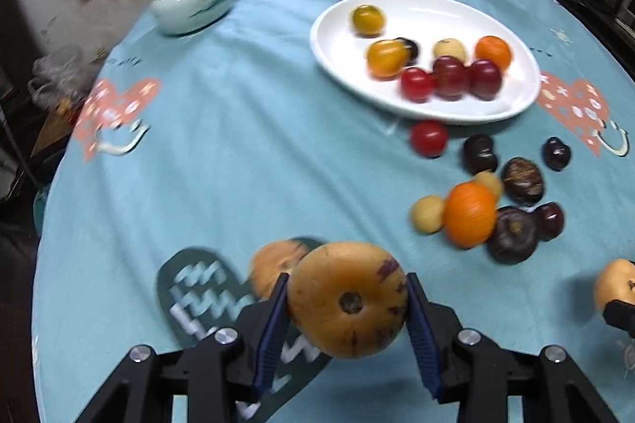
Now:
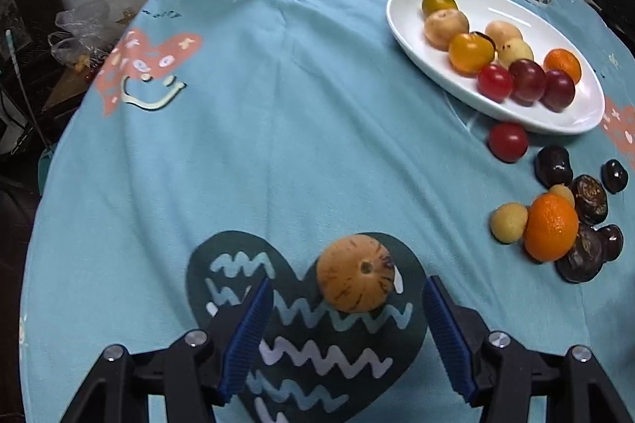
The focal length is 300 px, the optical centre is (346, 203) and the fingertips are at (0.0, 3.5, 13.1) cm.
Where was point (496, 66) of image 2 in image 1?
[416, 68]
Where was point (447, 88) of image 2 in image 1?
[364, 98]
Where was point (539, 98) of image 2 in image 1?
[466, 90]
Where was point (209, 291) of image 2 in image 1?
[173, 298]
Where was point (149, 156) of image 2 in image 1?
[123, 194]
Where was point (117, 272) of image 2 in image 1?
[106, 291]
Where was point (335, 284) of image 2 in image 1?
[260, 281]
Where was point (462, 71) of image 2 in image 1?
[384, 79]
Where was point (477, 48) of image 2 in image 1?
[393, 56]
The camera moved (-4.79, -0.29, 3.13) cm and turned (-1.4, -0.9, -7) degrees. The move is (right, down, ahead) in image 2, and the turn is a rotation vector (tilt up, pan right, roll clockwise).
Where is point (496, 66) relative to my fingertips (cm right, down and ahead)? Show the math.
Same point in image 1: (416, 68)
Lens distortion: too large to triangulate
Estimated depth: about 21.3 cm
Right of the camera: about 12.8 cm
Down from the camera: about -11.6 cm
From the fingertips = (right, down, depth) - fingertips = (12.8, -11.6, 21.3) - (0.0, 3.5, 13.1) = (12.8, -15.1, 8.2) cm
Between the fingers? no
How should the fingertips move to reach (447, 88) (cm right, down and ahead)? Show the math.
Same point in image 1: (364, 98)
Lens distortion: too large to triangulate
Estimated depth: about 21.4 cm
Right of the camera: about 7.9 cm
Down from the camera: about -9.0 cm
From the fingertips = (right, down, depth) - fingertips = (7.9, -9.0, 21.4) - (0.0, 3.5, 13.1) = (7.9, -12.5, 8.3) cm
Between the fingers? no
